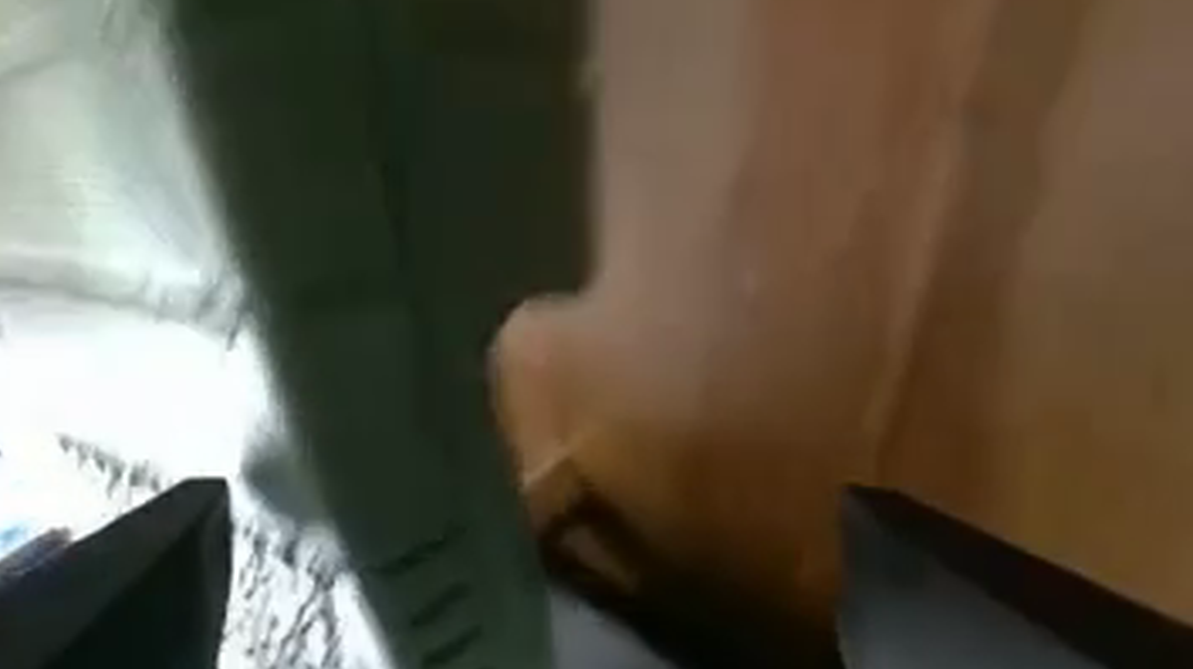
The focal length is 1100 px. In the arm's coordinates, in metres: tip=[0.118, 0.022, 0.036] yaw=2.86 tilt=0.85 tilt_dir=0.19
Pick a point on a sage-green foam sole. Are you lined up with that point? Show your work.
Sage-green foam sole: at (373, 339)
Spot straight below the gripper: (839, 301)
Offset right in the image ≈ -0.016 m
Offset up in the image ≈ 0.022 m, ignoring height (the point only appears below the landing spot because of the viewpoint)
Image right, in the arm's axes = (cos(yaw), sin(yaw)) = (cos(2.86), sin(2.86)) = (-0.961, 0.278)
Image up, in the arm's axes = (-sin(yaw), cos(yaw)) = (-0.278, -0.961)
Move = offset right × image right + offset up × image up = -0.016 × (-0.961, 0.278) + 0.022 × (-0.278, -0.961) = (0.009, -0.026) m
New position = tip + move = (0.118, 0.022) + (0.009, -0.026) = (0.127, -0.004) m
Length of the move = √(0.009² + (-0.026)²) = 0.028 m
Lined up (within 0.02 m)? 0.028 ≥ 0.02, so no
